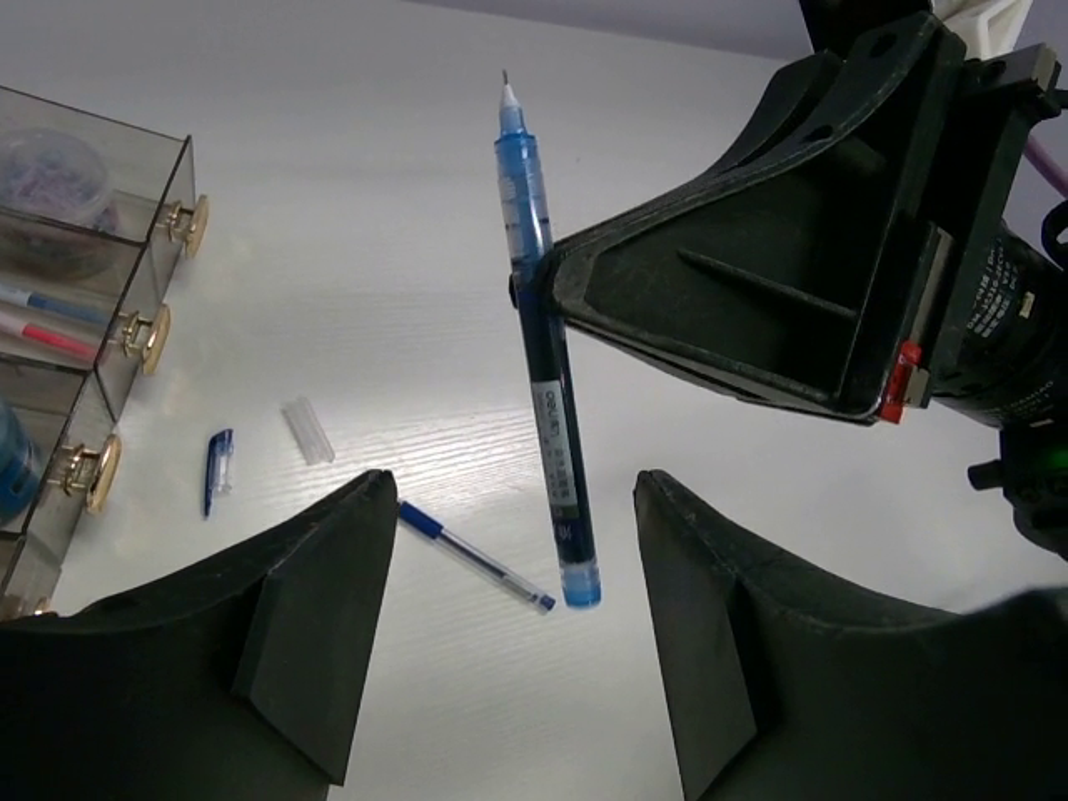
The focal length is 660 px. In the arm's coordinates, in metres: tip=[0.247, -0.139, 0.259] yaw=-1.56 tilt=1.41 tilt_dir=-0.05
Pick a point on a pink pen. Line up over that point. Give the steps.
Pink pen: pixel (12, 324)
Where the gripper would land: (357, 647)
Gap right in the picture ≈ -0.203 m
Gap up in the picture ≈ 0.150 m
Picture right, in the arm's axes = (cos(yaw), sin(yaw)) = (cos(-1.56), sin(-1.56)) = (0.011, -1.000)
Picture up, in the arm's axes = (-sin(yaw), cos(yaw)) = (1.000, 0.011)
Move = gap right · picture right + gap up · picture up = -0.203 · (0.011, -1.000) + 0.150 · (1.000, 0.011) = (0.148, 0.205) m
Target = tip + move = (0.247, -0.139) + (0.148, 0.205) = (0.395, 0.066) m
Length of the move = √(0.148² + 0.205²) = 0.253 m
Lined up before moving (within 0.02 m)? 0.253 ≥ 0.02, so no
